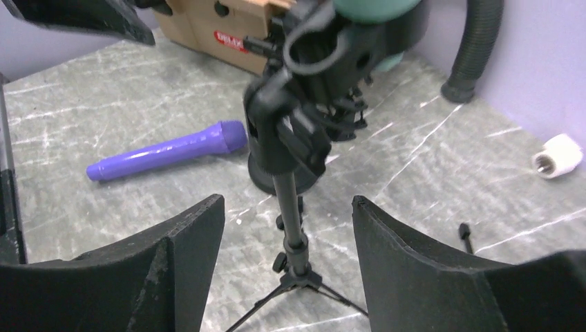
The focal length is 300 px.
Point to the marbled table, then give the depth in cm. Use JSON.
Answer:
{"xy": [449, 194], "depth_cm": 41.7}

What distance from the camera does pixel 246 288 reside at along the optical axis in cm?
35.9

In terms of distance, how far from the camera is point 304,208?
1.354 ft

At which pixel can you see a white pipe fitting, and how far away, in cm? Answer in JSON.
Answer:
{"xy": [556, 155], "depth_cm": 41.0}

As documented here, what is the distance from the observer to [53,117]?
52.5 cm

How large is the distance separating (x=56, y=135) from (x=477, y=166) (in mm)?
678

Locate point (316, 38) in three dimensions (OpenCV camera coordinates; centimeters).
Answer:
(0.6, -4.3, 10.1)

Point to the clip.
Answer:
(311,62)

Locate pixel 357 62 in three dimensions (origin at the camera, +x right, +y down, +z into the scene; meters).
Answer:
(0.020, -0.034, 0.099)

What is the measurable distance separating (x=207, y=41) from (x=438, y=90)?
1.403 feet

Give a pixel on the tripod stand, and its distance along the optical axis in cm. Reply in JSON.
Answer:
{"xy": [294, 228], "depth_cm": 19.5}

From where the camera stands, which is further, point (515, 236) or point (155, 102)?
point (155, 102)

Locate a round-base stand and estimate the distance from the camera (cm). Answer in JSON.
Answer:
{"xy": [261, 181], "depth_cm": 42.5}

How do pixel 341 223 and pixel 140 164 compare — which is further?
pixel 140 164

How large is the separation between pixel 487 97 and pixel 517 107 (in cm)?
4.8

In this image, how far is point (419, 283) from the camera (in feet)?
0.217

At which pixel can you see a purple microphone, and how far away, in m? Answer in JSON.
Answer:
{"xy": [166, 149], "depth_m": 0.437}

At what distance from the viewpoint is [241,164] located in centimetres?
45.7

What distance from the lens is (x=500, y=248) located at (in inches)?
14.72

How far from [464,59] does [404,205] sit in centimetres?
25.7

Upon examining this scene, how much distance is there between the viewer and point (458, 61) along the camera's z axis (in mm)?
477

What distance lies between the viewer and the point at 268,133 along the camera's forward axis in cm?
10.3

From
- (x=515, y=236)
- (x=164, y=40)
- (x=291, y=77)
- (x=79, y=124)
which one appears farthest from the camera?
(x=164, y=40)
